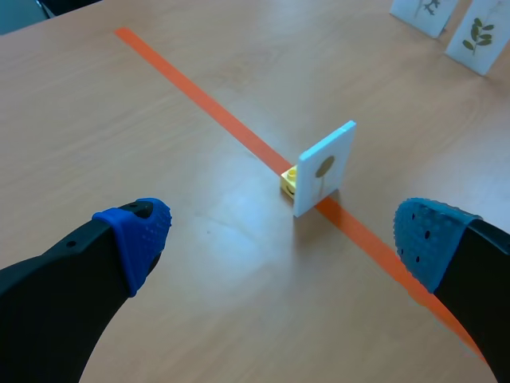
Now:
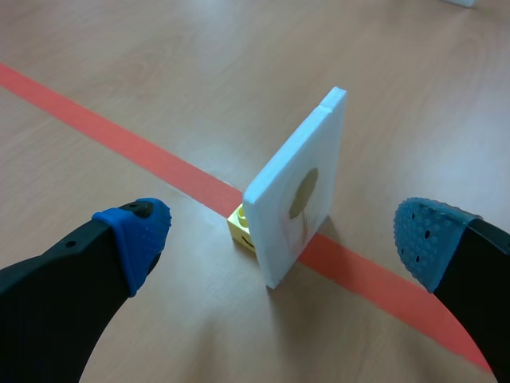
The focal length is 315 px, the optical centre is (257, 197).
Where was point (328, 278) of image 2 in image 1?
[329, 221]
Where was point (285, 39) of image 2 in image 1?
[343, 71]
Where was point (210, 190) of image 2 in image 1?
[272, 158]
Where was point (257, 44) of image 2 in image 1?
[323, 70]
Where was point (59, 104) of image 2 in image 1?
[186, 84]
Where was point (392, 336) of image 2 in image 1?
[355, 256]
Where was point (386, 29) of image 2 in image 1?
[416, 79]
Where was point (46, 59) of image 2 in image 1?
[179, 50]
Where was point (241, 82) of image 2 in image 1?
[306, 95]
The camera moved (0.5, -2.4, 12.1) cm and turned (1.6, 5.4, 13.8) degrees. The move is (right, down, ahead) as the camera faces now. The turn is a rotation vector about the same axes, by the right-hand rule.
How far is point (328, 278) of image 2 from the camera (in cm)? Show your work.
Match in image 1: (329, 221)
Lens distortion: small
Without the rotation = (329, 221) rotated by (-1.6, -5.4, -13.8) degrees = (303, 215)
Disparity in y = 215 - 278 = -63 px
Pixels from centre = 215 - 197 = 18 px
Depth = (focal length * move down - pixels from centre * move ahead) / disparity = (315 * (-2.4) - 18 * 12.1) / (-63) = (-756 - 217.8) / (-63) = -973.8 / (-63) = 15.5 cm
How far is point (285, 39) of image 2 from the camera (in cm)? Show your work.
Match in image 1: (343, 71)
Lens distortion: small
Without the rotation = (343, 71) rotated by (-1.6, -5.4, -13.8) degrees = (281, 70)
Disparity in y = 70 - 39 = 31 px
Pixels from centre = 70 - 197 = -127 px
Depth = (focal length * move down - pixels from centre * move ahead) / disparity = (315 * (-2.4) - (-127) * 12.1) / 31 = (-756 - (-1536.7)) / 31 = 780.7 / 31 = 25.2 cm
